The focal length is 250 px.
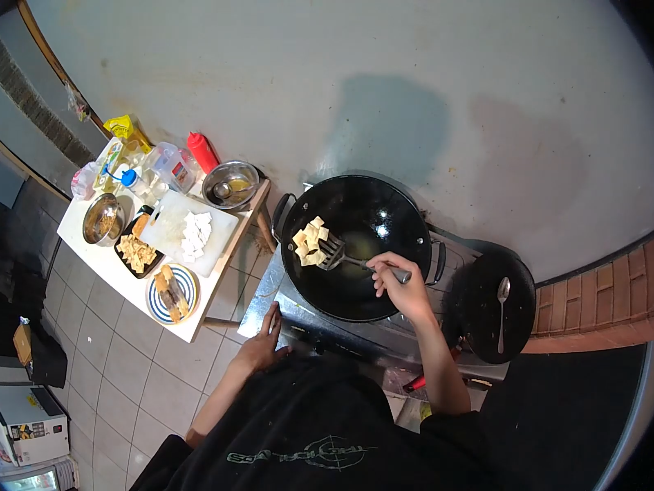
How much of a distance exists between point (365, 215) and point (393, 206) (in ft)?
0.229

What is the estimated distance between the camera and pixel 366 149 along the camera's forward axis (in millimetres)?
538

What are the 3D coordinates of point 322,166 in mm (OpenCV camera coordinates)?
(-9, -215, 665)

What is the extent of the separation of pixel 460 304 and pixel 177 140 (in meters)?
1.065

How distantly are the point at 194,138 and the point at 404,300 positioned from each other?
727 mm

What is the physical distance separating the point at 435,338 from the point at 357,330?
0.773ft

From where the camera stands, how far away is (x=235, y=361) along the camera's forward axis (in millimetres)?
399

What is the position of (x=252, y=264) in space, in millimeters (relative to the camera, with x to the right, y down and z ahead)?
(-443, 117, 1463)

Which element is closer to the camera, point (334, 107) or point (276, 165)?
point (334, 107)

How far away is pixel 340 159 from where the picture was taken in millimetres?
607

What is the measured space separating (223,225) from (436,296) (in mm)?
600

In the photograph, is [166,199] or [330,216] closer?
[330,216]

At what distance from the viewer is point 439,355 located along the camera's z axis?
343 millimetres

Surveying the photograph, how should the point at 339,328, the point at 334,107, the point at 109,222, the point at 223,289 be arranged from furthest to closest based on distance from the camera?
the point at 223,289 > the point at 109,222 > the point at 339,328 > the point at 334,107

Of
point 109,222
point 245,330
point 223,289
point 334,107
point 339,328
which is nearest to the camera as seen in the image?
point 334,107

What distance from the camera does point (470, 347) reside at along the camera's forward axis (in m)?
0.512

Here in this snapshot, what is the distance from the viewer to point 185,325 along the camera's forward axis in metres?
0.645

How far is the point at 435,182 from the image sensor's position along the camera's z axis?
0.540 m

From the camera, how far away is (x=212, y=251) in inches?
24.98

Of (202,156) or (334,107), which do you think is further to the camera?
(202,156)

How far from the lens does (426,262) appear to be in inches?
20.13

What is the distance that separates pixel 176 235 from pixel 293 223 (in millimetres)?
390

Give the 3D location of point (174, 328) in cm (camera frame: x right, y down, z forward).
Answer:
(-45.8, 25.6, 63.4)
